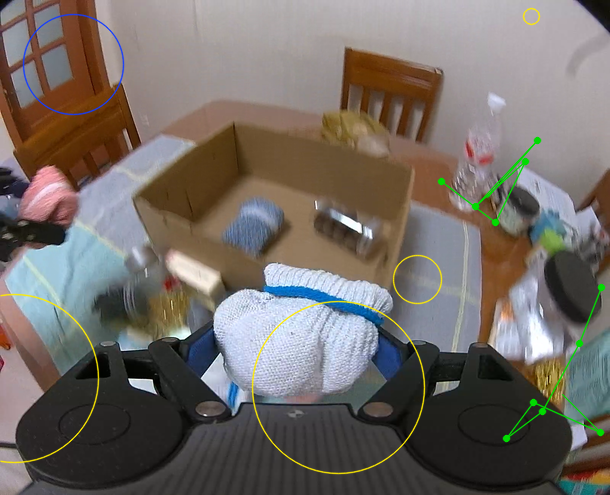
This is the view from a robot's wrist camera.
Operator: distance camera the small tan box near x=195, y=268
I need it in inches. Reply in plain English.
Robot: The range from the camera to the small tan box near x=195, y=268 is 12.3 inches.
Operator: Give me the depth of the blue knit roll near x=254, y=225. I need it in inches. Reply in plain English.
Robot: The distance from the camera to the blue knit roll near x=254, y=225 comes out to 14.2 inches.
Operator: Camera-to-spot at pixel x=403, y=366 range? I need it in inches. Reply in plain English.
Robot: The image puts the spot at pixel x=403, y=366 at a depth of 3.0 inches.
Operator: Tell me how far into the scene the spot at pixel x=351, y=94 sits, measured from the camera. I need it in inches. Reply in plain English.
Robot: The distance between the lens and the spot at pixel x=351, y=94 is 39.8 inches.
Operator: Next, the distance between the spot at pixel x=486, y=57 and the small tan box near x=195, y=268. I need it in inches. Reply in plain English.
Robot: Straight-line distance, the spot at pixel x=486, y=57 to the small tan box near x=195, y=268: 46.9 inches.
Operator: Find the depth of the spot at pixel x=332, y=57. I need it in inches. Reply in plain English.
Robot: The spot at pixel x=332, y=57 lies at roughly 37.6 inches from the camera.
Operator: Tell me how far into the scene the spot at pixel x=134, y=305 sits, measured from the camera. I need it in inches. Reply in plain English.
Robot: The camera is separated from the spot at pixel x=134, y=305 by 11.0 inches.
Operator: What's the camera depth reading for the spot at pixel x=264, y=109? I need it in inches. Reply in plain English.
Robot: The estimated depth of the spot at pixel x=264, y=109 from the camera is 27.5 inches.
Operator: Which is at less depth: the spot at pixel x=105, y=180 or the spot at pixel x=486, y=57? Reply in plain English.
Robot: From the camera's viewpoint, the closer of the spot at pixel x=105, y=180 and the spot at pixel x=486, y=57 is the spot at pixel x=105, y=180.
